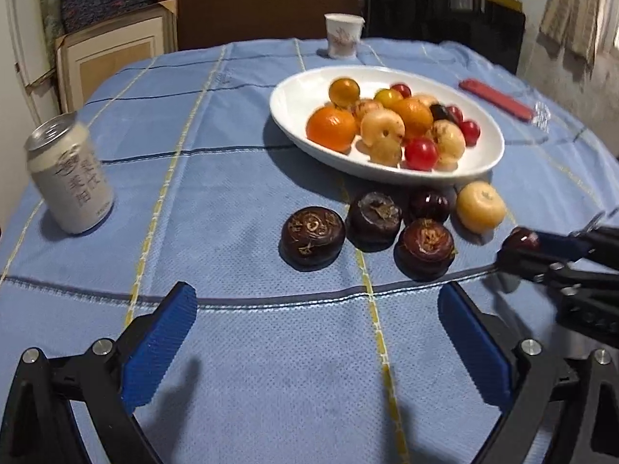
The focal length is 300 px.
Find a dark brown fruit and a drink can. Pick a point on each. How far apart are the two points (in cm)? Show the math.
Dark brown fruit: pixel (314, 232), depth ≈ 18.9 cm
Drink can: pixel (62, 165), depth ≈ 15.7 cm
Gap in the image plane ≈ 19.1 cm
Depth gap = 18.9 - 15.7 = 3.2 cm
Distance = √(gap in the image plane² + depth gap²) = √(19.1² + 3.2²) = 19.4 cm
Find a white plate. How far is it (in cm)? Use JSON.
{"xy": [303, 93], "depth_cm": 33.8}
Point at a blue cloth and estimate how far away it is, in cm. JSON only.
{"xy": [271, 410], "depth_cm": 12.5}
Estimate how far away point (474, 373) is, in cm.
7.1
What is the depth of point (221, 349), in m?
0.149
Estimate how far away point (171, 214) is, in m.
0.220
